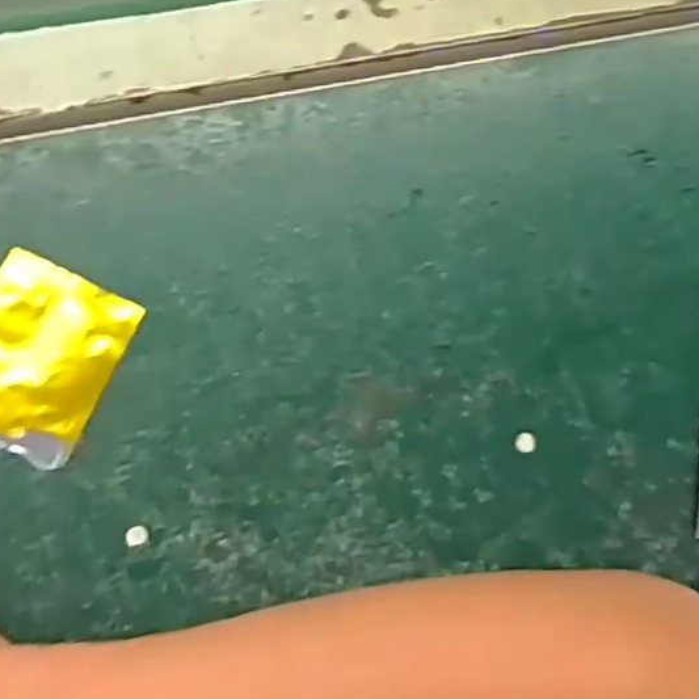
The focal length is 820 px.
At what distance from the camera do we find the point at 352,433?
1.195 feet

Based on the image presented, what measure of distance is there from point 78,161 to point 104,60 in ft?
0.150

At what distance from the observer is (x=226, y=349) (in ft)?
1.163

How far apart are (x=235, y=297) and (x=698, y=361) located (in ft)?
0.704

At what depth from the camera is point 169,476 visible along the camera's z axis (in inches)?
13.97

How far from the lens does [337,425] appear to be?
1.191 feet

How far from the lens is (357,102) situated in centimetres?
36.1

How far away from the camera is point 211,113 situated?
35.4cm

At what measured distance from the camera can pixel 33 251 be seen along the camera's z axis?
1.121 feet

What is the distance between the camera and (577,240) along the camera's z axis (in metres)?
0.377

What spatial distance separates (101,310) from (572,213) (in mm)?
215

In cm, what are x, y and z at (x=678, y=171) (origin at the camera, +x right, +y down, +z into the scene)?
(15.5, -8.6, 38.0)

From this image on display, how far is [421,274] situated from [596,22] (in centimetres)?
14.7

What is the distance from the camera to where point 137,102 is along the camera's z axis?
0.349 meters

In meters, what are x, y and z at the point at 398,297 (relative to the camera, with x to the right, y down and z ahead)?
(0.021, -0.025, 0.364)

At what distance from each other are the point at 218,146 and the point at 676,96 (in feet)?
0.715

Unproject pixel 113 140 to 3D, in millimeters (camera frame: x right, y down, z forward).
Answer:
(-102, -91, 347)

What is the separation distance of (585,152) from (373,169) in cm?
10.2
